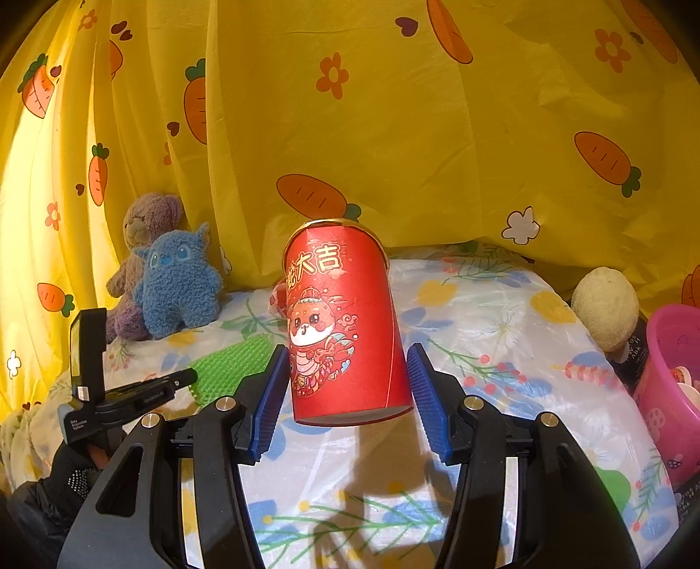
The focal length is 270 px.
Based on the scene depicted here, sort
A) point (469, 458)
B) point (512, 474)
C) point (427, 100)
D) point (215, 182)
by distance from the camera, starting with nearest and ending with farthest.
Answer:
1. point (469, 458)
2. point (512, 474)
3. point (427, 100)
4. point (215, 182)

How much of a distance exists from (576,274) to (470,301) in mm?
255

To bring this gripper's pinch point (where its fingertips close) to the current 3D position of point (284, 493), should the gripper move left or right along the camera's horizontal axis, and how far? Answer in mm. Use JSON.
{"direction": "left", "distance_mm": 57}

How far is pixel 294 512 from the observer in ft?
0.536

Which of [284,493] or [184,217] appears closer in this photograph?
[284,493]

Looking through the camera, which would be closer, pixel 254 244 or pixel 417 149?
pixel 417 149

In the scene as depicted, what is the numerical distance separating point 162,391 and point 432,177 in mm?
400

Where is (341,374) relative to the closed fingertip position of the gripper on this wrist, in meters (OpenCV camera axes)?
(-0.003, -0.005, -0.035)

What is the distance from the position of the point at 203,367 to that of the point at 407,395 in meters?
0.283

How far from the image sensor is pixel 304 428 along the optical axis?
0.247 metres

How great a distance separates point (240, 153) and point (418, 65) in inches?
11.57

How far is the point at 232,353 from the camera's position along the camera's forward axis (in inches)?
12.11

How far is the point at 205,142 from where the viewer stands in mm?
415

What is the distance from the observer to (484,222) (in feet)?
1.153

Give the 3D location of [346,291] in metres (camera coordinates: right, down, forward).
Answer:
(-0.001, 0.002, 0.112)

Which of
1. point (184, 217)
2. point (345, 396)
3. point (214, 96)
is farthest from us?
point (184, 217)

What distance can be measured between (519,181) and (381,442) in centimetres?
36.9

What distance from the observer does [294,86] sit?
0.367 m

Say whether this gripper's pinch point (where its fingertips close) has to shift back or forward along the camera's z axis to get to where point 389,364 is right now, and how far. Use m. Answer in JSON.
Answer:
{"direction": "back", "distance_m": 0.030}

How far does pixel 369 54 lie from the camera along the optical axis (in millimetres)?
267

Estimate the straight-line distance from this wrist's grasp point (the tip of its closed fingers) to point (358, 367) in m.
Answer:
0.035

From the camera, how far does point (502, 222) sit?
339 millimetres

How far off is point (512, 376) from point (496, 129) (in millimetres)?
303

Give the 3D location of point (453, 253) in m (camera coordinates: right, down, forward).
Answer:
(0.188, -0.059, 0.451)

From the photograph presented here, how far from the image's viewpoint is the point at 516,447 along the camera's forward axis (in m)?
0.057

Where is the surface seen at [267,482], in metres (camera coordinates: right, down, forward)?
(-0.073, 0.179, 0.192)
